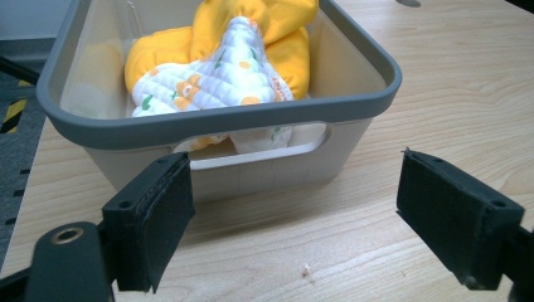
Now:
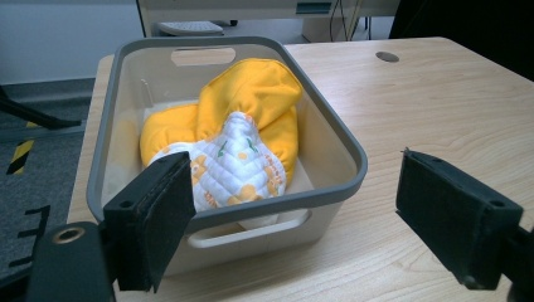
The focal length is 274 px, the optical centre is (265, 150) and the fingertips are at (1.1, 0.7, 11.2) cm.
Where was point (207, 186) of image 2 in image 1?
[200, 103]
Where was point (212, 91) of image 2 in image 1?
[209, 8]
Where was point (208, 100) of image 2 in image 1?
[204, 19]
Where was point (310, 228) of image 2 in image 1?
[325, 159]
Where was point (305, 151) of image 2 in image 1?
[317, 84]
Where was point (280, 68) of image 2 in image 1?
out of view
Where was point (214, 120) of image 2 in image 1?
[212, 38]
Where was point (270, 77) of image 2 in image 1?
out of view
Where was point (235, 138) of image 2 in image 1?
[236, 46]
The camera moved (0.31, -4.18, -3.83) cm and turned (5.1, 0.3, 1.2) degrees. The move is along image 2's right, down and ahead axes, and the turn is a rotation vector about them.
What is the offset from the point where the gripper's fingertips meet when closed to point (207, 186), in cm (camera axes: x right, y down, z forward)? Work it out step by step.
In image 1: (200, 103)
Lens distortion: small
Without the rotation = (200, 103) rotated by (-5.1, -0.3, -1.2) degrees = (198, 129)
Parallax in y = 129 - 186 = -57 px
Pixels from centre = 129 - 150 = -21 px
Depth = (focal length * move down - pixels from centre * move ahead) / parallax = (274 * (-4.18) - (-21) * (-3.83)) / (-57) = (-1145.32 - 80.43) / (-57) = -1225.75 / (-57) = 21.5 cm
Right of the camera = (x - centre x) * depth / focal length = (207 - 265) * 21.5 / 274 = -4.6 cm
Down from the camera = (y - centre y) * depth / focal length = (186 - 150) * 21.5 / 274 = 2.8 cm
Offset = (right, down, depth) - fingertips = (-4.6, 2.8, 21.5) - (1.1, 0.7, 11.2) = (-5.7, 2.1, 10.3) cm
Between the fingers? no
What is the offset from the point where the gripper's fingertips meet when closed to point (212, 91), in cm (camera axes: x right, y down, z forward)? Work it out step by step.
In image 1: (209, 8)
Lens distortion: small
Without the rotation = (209, 8) rotated by (-5.1, -0.3, -1.2) degrees = (207, 39)
Parallax in y = 39 - 91 = -52 px
Pixels from centre = 39 - 150 = -111 px
Depth = (focal length * move down - pixels from centre * move ahead) / parallax = (274 * (-4.18) - (-111) * (-3.83)) / (-52) = (-1145.32 - 425.13) / (-52) = -1570.45 / (-52) = 30.2 cm
Right of the camera = (x - centre x) * depth / focal length = (212 - 265) * 30.2 / 274 = -5.8 cm
Down from the camera = (y - centre y) * depth / focal length = (91 - 150) * 30.2 / 274 = -6.5 cm
Offset = (right, down, depth) - fingertips = (-5.8, -6.5, 30.2) - (1.1, 0.7, 11.2) = (-6.9, -7.2, 19.0) cm
Between the fingers? no
